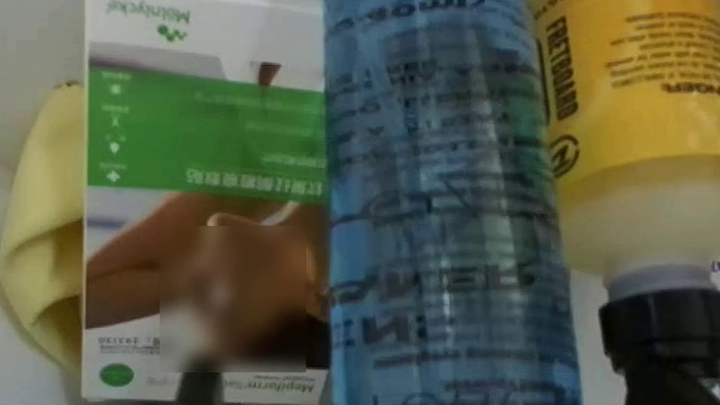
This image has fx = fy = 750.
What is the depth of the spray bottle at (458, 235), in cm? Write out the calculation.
Real size ≈ 4.3 cm
Edges: (331, 243), (557, 230)
Apparent size = √((557 - 331)² + (243 - 230)²) = 226 px
Distance from the camera = focal length × real size / apparent size = 750 × 4.3 / 226 = 14.3 cm
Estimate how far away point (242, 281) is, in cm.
26.3
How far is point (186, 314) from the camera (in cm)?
27.0
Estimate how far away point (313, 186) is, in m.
0.240
